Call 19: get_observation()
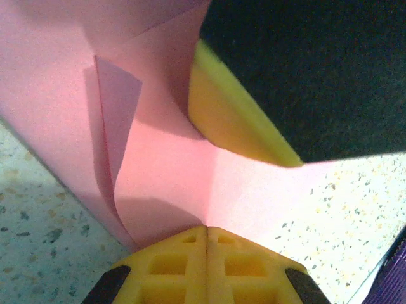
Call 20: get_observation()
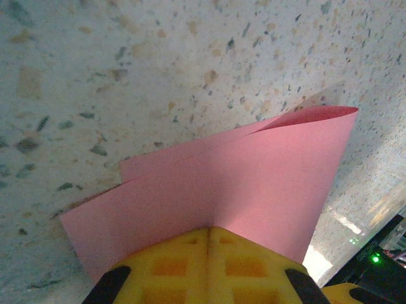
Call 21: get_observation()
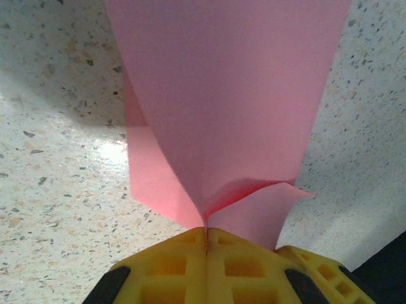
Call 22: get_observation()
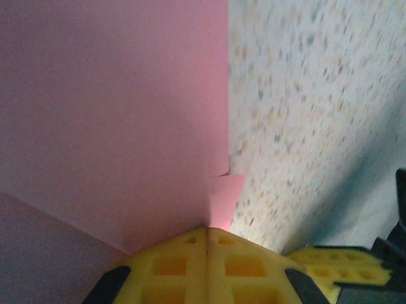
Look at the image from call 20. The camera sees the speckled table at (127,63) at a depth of 47 mm.
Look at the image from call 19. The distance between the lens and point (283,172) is 110 mm.
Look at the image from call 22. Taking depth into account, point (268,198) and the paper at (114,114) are 82 mm apart.
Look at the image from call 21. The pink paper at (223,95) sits 100 mm from the camera.
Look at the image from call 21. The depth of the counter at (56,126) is 85 mm.
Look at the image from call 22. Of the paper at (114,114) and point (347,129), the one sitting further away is point (347,129).
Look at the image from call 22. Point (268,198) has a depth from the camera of 112 mm.
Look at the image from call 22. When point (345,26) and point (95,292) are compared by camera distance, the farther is point (345,26).
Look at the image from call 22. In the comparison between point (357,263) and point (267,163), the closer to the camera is point (267,163).
